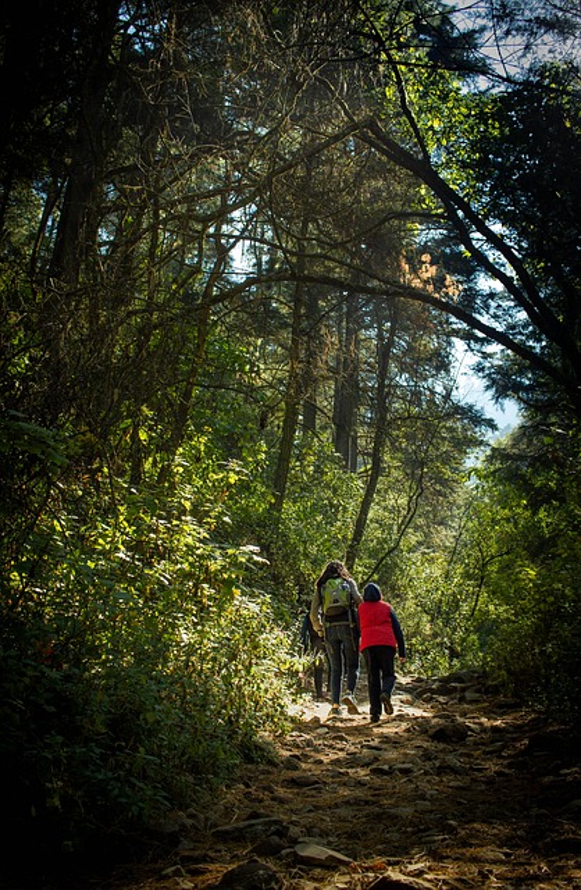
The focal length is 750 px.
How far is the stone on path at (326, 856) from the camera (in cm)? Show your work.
Edge pixels: (293, 852), (352, 860)
True size ≈ 31.0 cm
Size in the image = sqrt((352 - 293)^2 + (860 - 852)^2) = 60 px
Depth = focal length * true size / size in the image = 750 * 31.0 / 60 = 387.5 cm
